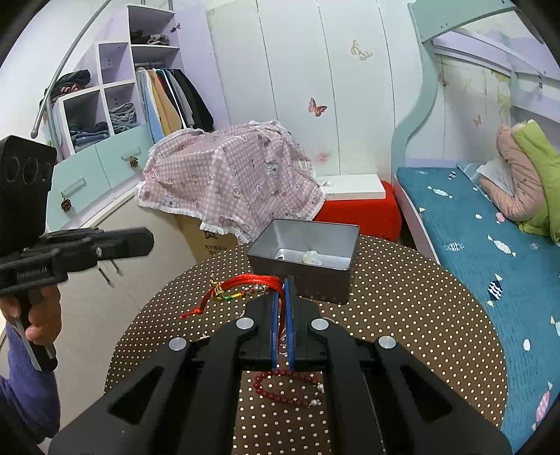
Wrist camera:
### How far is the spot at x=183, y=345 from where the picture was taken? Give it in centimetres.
6.2 centimetres

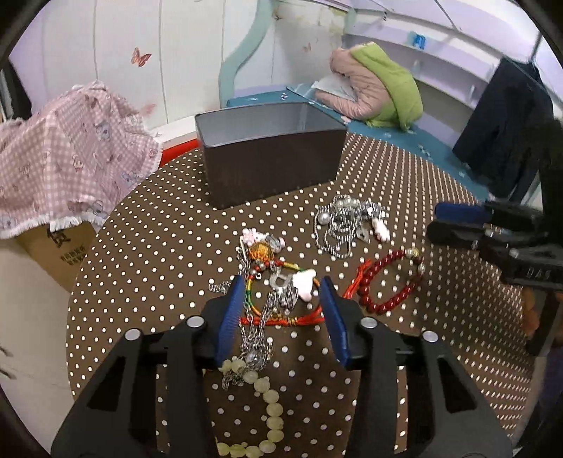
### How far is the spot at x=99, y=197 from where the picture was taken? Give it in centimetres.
47.8 centimetres

